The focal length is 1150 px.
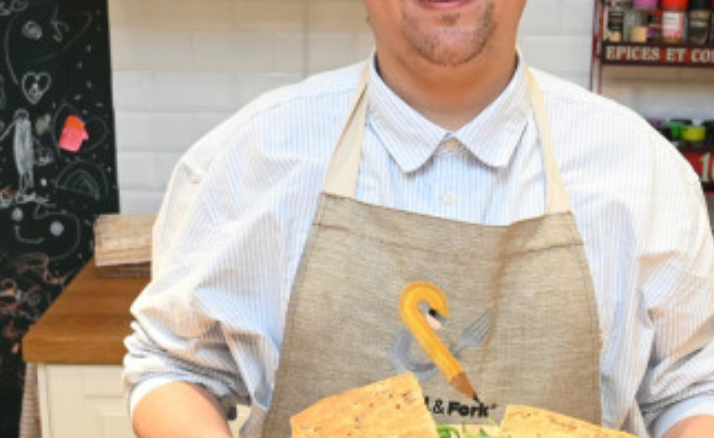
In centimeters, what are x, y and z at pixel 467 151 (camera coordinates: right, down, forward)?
(16, -10, 166)

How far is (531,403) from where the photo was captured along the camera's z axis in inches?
64.4

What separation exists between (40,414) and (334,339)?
3.99 ft

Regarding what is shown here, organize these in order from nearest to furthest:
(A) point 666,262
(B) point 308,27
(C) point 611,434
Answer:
(C) point 611,434 → (A) point 666,262 → (B) point 308,27

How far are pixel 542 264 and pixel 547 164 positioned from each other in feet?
0.48

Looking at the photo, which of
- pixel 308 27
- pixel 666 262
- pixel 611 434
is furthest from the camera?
pixel 308 27

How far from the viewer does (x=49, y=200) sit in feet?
10.5

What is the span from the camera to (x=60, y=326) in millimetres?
2628

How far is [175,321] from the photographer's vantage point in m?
1.68

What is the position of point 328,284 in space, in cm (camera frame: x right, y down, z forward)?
(-4, 9, 164)

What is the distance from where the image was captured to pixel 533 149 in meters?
1.69

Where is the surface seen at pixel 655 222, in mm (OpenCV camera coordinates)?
(437, 5, 1657)

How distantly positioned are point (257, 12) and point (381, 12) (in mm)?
1503

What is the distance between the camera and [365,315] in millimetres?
1637

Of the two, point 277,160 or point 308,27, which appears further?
point 308,27

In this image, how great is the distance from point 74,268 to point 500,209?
6.04 feet

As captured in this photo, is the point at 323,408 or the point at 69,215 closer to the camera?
the point at 323,408

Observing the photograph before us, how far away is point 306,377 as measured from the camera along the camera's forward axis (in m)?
1.66

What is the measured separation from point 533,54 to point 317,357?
1.54m

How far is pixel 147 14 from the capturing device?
305 centimetres

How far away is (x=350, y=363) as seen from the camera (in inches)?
64.7

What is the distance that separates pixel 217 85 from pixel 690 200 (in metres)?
1.66
